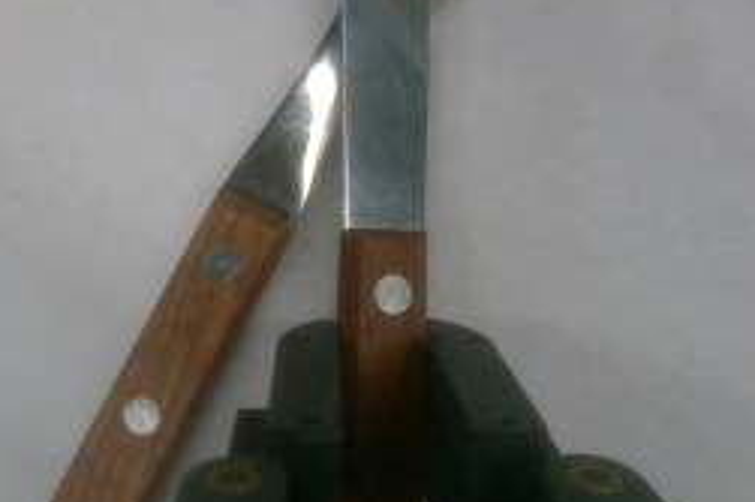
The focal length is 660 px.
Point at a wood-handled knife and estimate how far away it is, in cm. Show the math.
Position in the image: (169, 374)
Opposite edges: (169, 282), (241, 320)
Size in pixels = sqrt((241 - 169)^2 + (320 - 282)^2) = 81 px
True size: about 1.3 cm
Distance from the camera = focal length * true size / size in pixels = 660 * 1.3 / 81 = 10.6 cm
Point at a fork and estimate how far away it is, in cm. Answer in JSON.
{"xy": [383, 290], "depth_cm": 8.2}
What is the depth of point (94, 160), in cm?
11.5
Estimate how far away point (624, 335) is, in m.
0.113
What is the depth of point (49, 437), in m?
0.118
